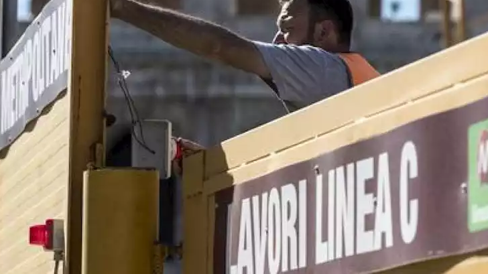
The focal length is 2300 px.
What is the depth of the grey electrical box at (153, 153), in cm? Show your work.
Opposite edges: (160, 119), (160, 178)
Real size: about 18.4 cm
Size in pixels = 178 - 119 = 59 px
Distance = focal length * real size / size in pixels = 2300 * 18.4 / 59 = 717.3 cm
